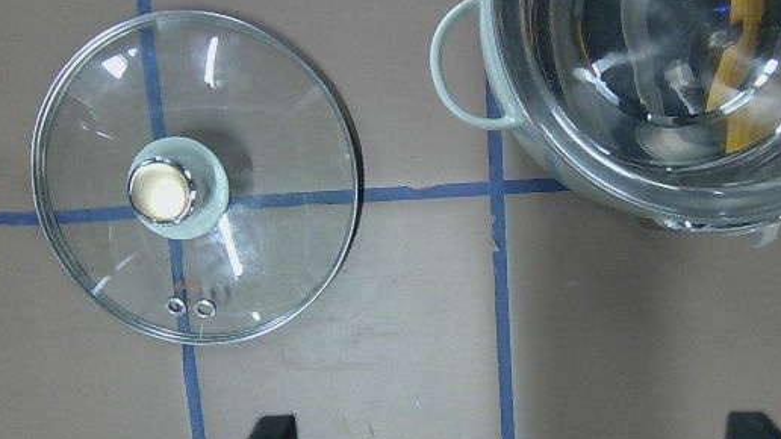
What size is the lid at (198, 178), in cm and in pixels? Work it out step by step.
Physical size ≈ 23.6 cm
Edge pixels: (75, 56), (315, 295)
Apparent size = sqrt((315 - 75)^2 + (295 - 56)^2) = 339 px
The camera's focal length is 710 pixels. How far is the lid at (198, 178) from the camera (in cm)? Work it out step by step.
Distance = focal length * physical size / apparent size = 710 * 23.6 / 339 = 49.4 cm
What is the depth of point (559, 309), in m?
0.517
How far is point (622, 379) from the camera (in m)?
0.524
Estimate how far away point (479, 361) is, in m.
0.526
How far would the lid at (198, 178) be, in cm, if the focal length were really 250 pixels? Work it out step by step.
Distance = focal length * physical size / apparent size = 250 * 23.6 / 339 = 17.4 cm
